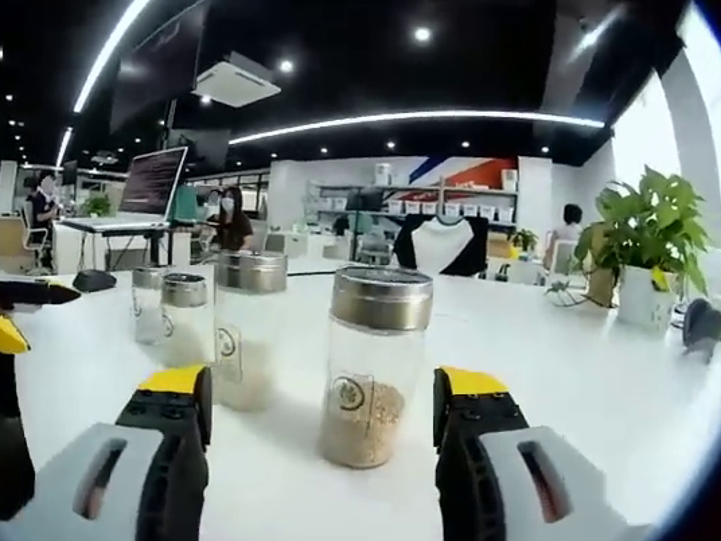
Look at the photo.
Q: To avoid crossing, the arm entering from the image's left edge should take which object, the seasoning bottle at pixel (x=381, y=304) or the metal lid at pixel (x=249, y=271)?
(A) the seasoning bottle
(B) the metal lid
A: (B) the metal lid
Q: Moving from the metal lid to the seasoning bottle at pixel (x=381, y=304), does the horizontal pixel coordinate increase?
(A) no
(B) yes
A: (B) yes
